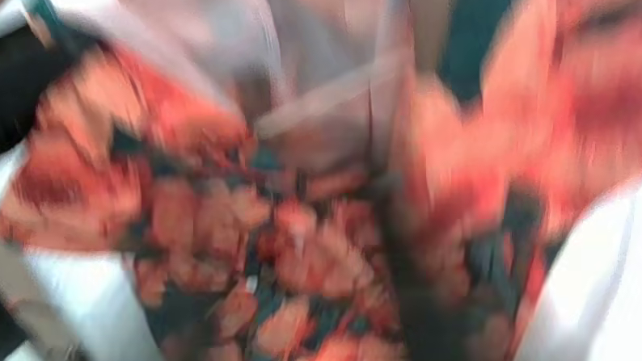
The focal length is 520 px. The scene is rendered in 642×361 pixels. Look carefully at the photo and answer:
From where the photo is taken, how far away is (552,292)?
0.487m

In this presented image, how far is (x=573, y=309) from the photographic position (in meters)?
0.479

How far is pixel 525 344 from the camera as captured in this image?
479 millimetres

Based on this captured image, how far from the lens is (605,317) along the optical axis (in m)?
0.471

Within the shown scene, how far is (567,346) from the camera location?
1.546ft
